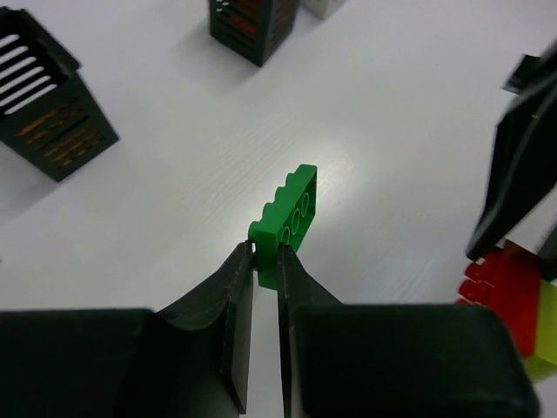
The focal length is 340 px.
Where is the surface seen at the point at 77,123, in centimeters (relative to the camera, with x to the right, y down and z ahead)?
(-17.5, -7.3, 28.9)

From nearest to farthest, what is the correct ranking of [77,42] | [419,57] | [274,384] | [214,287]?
[214,287], [274,384], [77,42], [419,57]

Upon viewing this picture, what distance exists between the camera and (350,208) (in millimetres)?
369

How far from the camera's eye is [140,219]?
0.333 metres

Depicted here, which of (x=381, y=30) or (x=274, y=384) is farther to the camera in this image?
(x=381, y=30)

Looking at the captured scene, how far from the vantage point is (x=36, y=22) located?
25.7 cm

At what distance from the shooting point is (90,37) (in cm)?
38.0

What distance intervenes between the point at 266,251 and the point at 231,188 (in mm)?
225

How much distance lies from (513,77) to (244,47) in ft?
0.966

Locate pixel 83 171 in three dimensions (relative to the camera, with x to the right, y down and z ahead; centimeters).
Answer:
(-19.8, -3.8, 33.7)

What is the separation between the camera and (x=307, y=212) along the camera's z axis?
0.185 metres

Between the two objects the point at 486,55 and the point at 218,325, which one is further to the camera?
the point at 486,55

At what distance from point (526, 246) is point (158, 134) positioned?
43.2 cm

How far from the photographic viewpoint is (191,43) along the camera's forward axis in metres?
0.397

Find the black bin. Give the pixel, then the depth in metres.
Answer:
[48, 104], 0.251 metres

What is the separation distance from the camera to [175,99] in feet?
1.227

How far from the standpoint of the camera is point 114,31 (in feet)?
1.267
